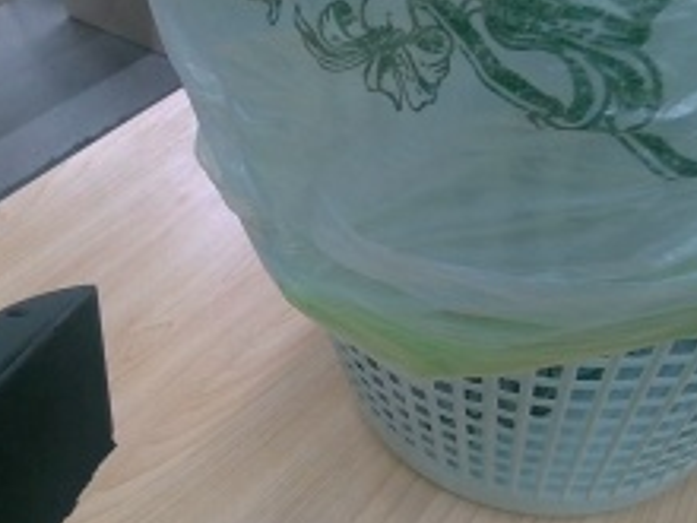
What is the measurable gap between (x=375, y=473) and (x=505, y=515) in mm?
58

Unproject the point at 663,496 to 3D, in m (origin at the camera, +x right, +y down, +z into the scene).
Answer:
(0.132, 0.098, 0.285)

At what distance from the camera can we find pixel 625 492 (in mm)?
258

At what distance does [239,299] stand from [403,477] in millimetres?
142

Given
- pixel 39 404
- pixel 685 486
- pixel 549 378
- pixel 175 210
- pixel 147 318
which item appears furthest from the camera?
pixel 175 210

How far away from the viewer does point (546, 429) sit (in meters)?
0.211

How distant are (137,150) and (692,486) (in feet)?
1.335

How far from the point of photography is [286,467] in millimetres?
310

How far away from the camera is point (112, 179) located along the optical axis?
48.1cm

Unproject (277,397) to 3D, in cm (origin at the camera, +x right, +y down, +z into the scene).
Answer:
(-3.5, 6.7, 33.7)

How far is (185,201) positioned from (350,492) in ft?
0.774

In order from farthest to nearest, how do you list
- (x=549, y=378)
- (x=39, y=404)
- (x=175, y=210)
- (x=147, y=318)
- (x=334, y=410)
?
(x=175, y=210)
(x=147, y=318)
(x=334, y=410)
(x=549, y=378)
(x=39, y=404)

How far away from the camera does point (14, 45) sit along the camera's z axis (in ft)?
6.429

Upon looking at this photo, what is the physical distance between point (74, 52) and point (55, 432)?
2065 millimetres

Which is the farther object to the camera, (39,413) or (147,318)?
(147,318)

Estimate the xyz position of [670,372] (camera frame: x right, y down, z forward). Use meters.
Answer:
(0.086, 0.030, 0.184)

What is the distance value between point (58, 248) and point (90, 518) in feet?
0.635

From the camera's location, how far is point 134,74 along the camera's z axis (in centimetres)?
179.4

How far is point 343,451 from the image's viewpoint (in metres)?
0.314

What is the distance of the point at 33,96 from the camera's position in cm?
175.5

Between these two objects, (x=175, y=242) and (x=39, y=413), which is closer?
(x=39, y=413)

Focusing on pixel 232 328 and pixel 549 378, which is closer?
pixel 549 378

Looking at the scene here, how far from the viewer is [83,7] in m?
1.980
